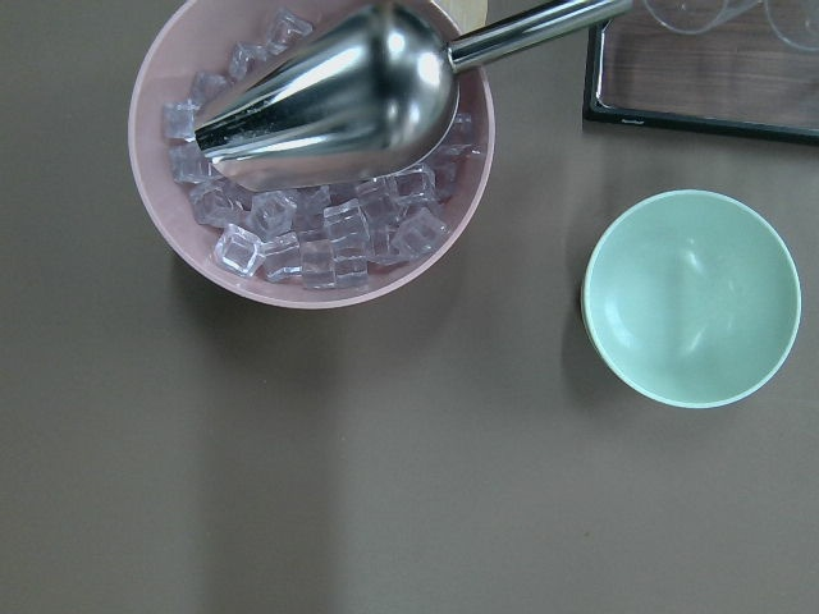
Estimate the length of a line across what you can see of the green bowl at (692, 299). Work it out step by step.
Actual size ~ 13.4 cm
Opposite edges: (691, 191), (691, 407)
Apparent size = 407 - 191 = 216 px
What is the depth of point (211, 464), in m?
0.398
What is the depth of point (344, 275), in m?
0.362
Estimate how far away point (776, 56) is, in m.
0.427
